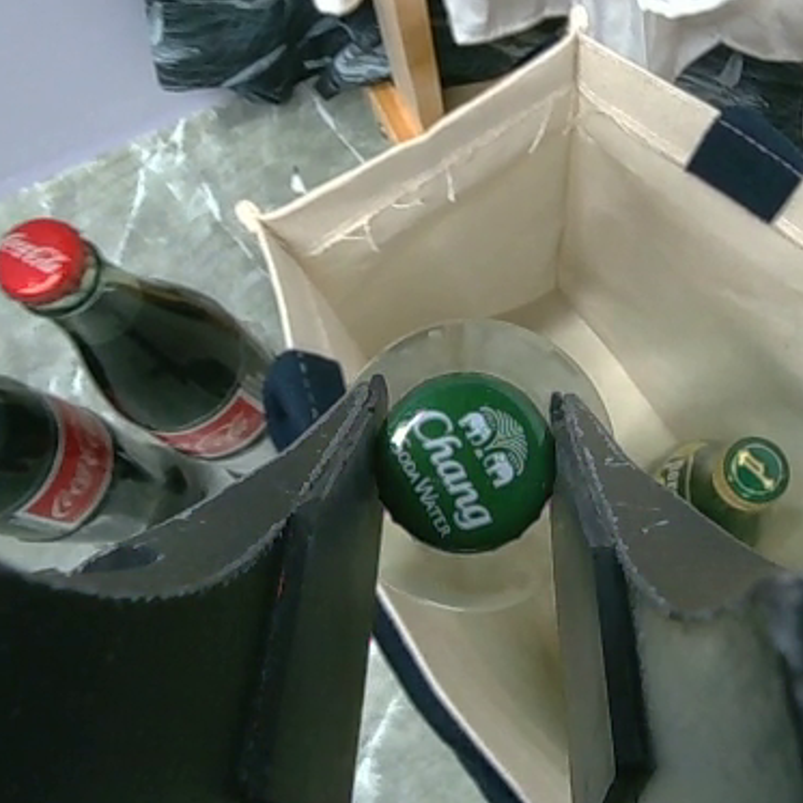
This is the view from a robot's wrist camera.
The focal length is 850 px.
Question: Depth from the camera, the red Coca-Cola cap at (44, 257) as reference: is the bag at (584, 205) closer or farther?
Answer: farther

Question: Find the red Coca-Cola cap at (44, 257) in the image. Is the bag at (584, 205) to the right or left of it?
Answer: right

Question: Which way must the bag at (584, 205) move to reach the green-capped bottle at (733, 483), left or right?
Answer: right

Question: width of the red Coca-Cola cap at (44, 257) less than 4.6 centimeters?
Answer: Yes.

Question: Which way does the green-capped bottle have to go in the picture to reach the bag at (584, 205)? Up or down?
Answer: up

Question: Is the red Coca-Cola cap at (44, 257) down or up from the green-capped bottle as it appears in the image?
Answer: up

